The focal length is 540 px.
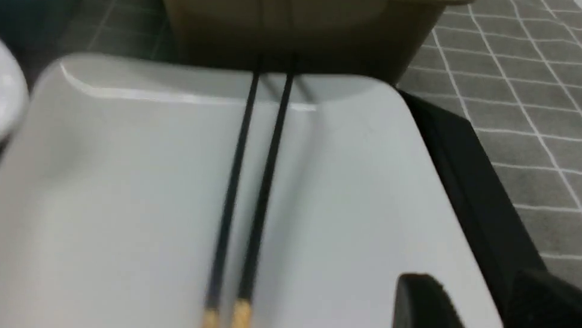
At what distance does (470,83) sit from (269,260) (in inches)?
10.06

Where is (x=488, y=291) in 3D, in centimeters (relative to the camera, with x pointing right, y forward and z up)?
(9.3, 25.9, -6.0)

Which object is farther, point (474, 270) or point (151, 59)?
point (151, 59)

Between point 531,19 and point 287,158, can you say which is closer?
point 287,158

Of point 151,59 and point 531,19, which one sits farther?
point 531,19

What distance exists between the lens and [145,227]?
278mm

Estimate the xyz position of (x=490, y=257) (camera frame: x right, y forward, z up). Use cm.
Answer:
(9.8, 27.0, -4.6)

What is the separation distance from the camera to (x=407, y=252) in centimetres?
28.3

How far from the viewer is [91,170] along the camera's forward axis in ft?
0.994

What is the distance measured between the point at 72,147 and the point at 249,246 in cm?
12.5

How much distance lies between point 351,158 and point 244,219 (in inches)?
3.30

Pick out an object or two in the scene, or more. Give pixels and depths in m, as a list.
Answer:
- chopsticks (266,187): 0.304 m

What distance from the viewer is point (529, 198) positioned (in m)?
0.345

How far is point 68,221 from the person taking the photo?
0.275 metres

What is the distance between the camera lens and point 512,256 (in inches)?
10.67

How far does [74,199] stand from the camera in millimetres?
287

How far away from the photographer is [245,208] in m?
0.295

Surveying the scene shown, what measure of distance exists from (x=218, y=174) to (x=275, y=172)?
0.109 feet
